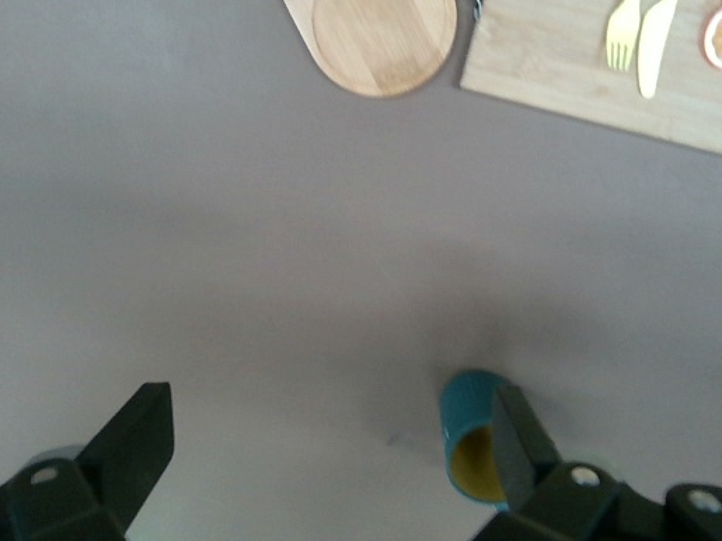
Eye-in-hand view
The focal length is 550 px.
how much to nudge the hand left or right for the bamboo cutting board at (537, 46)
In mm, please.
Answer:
right 161
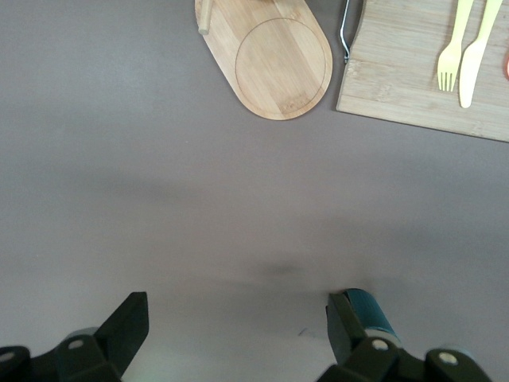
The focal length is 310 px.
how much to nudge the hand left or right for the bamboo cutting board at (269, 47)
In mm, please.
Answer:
right 26
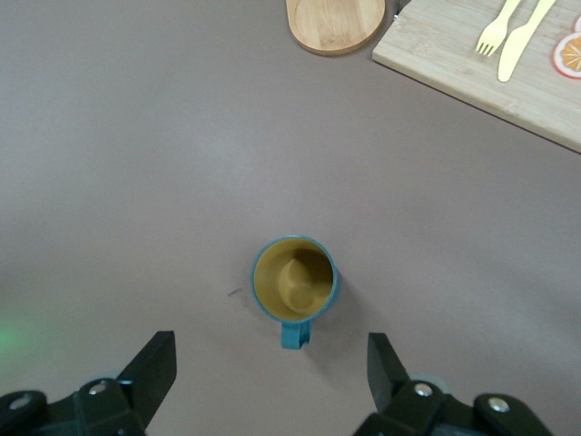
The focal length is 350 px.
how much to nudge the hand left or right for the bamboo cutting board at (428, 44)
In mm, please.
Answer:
right 185
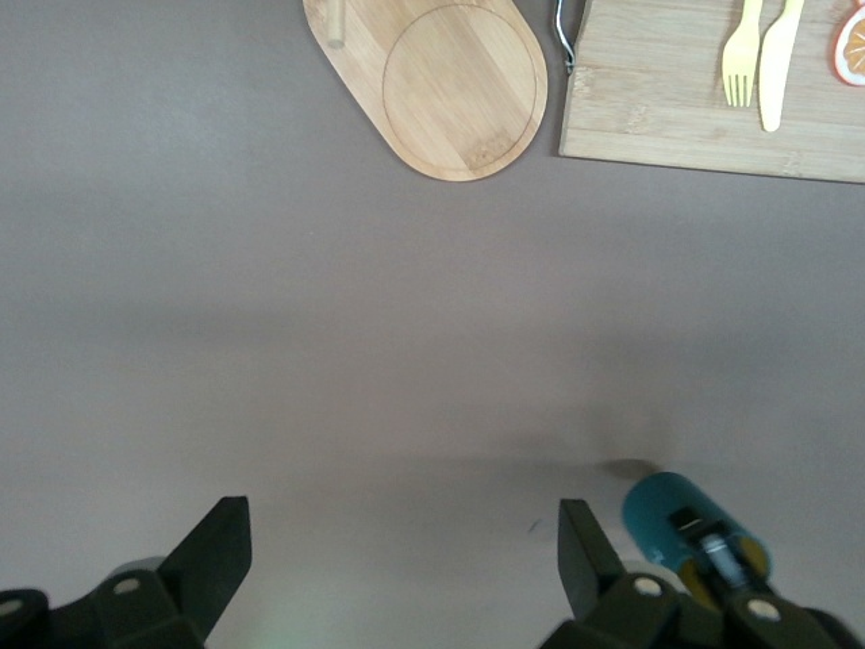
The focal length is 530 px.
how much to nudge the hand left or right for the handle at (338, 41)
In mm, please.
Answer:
left 64
